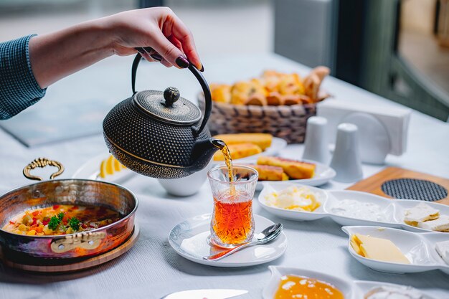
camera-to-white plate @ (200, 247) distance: 103 centimetres
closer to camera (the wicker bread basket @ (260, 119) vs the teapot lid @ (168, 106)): the teapot lid
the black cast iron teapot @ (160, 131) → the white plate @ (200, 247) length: 15 centimetres
